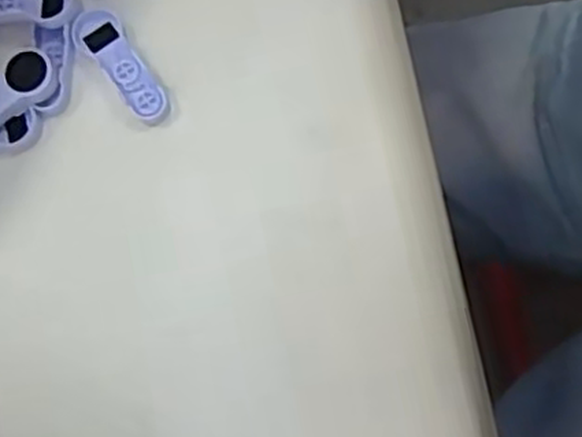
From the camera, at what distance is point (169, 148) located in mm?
318

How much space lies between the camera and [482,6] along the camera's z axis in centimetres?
108.3

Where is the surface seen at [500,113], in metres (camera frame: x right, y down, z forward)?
(0.125, -0.064, 0.504)

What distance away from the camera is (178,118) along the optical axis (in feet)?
1.048

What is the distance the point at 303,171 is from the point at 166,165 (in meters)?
0.051

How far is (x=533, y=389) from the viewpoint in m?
0.521

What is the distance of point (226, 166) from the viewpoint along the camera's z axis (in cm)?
31.6

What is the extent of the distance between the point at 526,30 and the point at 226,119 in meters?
0.270

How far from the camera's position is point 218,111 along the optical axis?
0.320m

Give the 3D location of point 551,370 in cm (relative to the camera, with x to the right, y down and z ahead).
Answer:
(15.8, 9.0, 52.8)

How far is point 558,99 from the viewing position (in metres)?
0.493

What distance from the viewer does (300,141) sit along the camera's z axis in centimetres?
31.7

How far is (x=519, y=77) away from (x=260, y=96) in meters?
0.234

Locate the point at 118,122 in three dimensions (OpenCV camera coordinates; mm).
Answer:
(-65, -37, 321)

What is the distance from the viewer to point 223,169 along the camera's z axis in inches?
12.45
